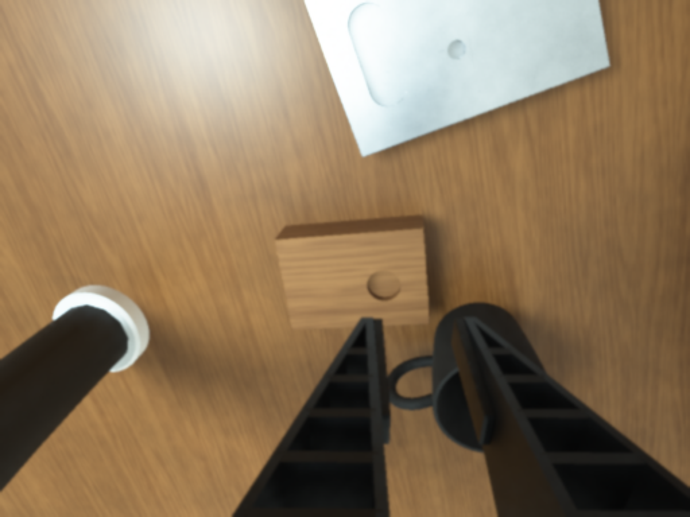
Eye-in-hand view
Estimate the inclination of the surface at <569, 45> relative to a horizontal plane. around 0°
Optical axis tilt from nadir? around 24°
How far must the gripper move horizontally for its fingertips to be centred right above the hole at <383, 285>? around 111 millimeters
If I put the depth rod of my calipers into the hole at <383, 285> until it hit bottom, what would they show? around 8 millimeters
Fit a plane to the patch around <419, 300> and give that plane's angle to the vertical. around 90°
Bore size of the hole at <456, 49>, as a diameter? around 12 millimeters
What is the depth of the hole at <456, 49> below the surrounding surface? around 10 millimeters
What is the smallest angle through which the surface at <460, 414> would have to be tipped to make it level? around 87°
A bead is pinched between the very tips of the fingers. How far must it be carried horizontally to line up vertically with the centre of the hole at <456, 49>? around 69 millimeters
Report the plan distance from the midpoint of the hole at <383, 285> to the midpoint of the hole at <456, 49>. around 179 millimeters
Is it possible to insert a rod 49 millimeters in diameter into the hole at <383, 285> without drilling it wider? no
